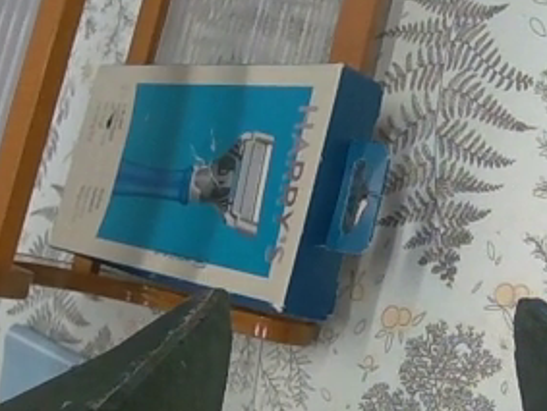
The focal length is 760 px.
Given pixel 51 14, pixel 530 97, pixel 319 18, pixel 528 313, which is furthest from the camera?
pixel 319 18

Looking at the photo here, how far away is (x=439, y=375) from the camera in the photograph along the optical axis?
34.1 cm

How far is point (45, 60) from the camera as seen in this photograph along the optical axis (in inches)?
12.06

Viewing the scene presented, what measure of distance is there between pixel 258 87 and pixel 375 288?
114 millimetres

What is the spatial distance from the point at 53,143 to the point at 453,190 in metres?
0.33

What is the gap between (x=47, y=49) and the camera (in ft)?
1.01

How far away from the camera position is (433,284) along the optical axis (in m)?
0.35

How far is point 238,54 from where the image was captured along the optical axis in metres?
0.46

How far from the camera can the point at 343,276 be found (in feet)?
1.27

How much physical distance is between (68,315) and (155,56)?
0.594ft

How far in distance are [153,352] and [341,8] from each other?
315 millimetres

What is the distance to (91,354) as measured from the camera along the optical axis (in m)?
0.50

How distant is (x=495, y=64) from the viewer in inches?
14.12

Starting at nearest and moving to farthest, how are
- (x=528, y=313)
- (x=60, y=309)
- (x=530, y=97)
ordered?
(x=528, y=313), (x=530, y=97), (x=60, y=309)

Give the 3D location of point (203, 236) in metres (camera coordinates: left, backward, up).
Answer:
(0.033, -0.377, -0.015)

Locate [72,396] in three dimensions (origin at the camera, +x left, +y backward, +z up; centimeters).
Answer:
(2.4, -9.6, -2.3)

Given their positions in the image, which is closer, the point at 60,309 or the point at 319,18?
the point at 319,18

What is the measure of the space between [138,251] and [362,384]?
135mm

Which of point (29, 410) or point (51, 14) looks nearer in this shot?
point (29, 410)

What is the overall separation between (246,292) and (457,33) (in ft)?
0.55

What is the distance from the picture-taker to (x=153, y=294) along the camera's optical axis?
401mm

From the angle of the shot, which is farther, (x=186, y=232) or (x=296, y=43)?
(x=296, y=43)

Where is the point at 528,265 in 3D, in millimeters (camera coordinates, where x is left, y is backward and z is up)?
(-113, -325, -27)
